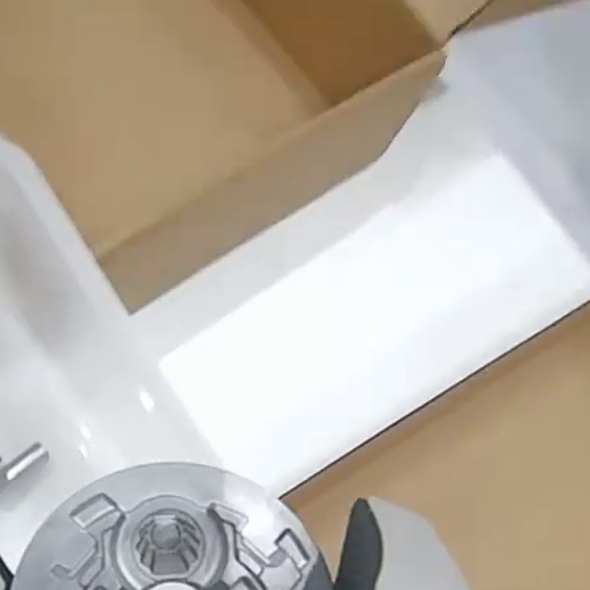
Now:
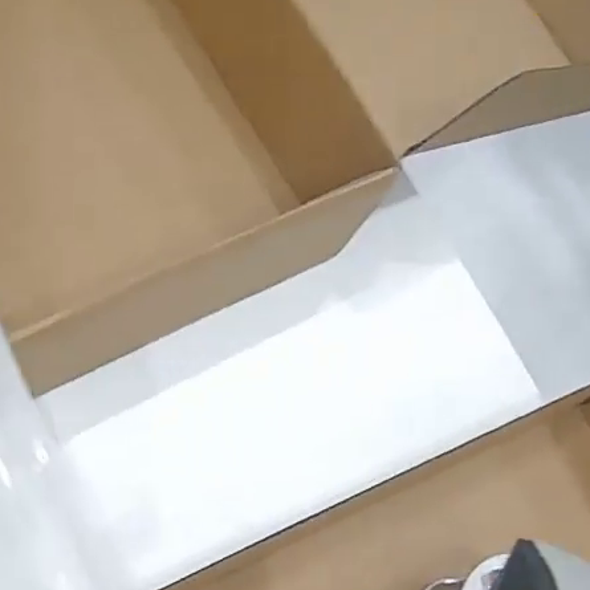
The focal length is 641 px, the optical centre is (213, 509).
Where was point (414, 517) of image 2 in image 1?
[492, 420]
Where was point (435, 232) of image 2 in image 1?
[472, 129]
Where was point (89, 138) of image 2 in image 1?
[111, 68]
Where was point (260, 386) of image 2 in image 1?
[321, 302]
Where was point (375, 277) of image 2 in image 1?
[419, 180]
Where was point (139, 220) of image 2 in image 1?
[175, 146]
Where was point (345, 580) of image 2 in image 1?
[432, 490]
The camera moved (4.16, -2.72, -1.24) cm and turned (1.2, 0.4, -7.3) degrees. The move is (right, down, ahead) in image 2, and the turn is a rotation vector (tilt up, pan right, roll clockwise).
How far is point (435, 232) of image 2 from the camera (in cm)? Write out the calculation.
Match in image 1: (472, 129)
Lens distortion: too large to triangulate
Depth: about 38.7 cm
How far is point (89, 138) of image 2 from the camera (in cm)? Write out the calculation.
Match in image 1: (111, 68)
Lens distortion: too large to triangulate
Depth: about 34.4 cm
